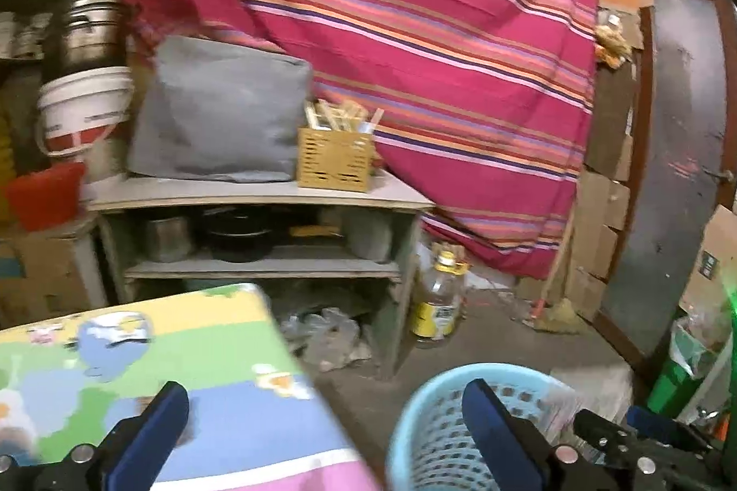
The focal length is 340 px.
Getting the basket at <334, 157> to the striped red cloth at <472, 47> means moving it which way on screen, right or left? right
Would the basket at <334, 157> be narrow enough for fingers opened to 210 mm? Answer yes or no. Yes
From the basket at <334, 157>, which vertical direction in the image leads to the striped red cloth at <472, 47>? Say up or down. up
